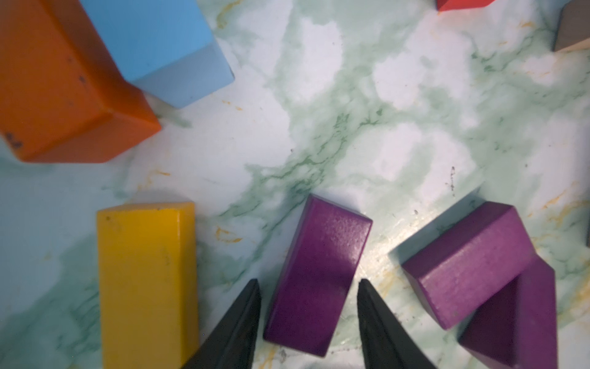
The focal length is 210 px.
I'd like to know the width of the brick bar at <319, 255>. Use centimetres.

3.1 centimetres

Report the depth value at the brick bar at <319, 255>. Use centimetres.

8.9 centimetres

